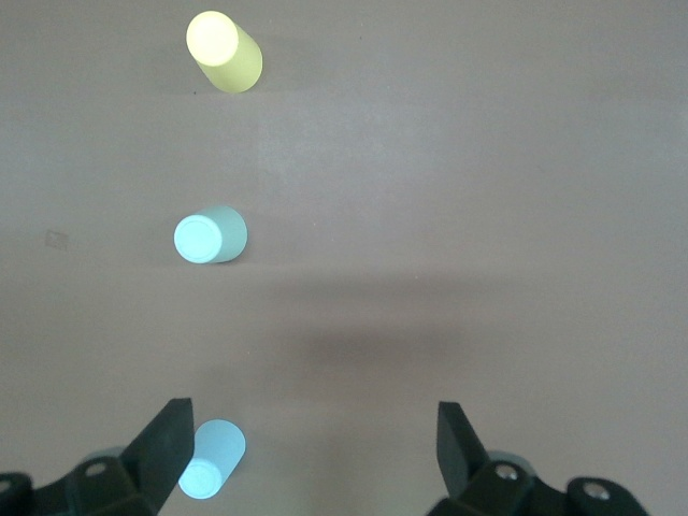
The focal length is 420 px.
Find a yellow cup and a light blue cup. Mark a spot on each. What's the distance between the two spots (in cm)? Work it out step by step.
Yellow cup: at (226, 53), depth ≈ 44.9 cm
Light blue cup: at (211, 235), depth ≈ 47.8 cm
Offset across the image ≈ 19.9 cm
Depth offset = 47.8 − 44.9 = 2.9 cm
Distance = √(offset across the image² + depth offset²) = √(19.9² + 2.9²) = 20.1 cm
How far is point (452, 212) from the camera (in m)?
0.552
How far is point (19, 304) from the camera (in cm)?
58.0
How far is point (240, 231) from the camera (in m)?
0.539
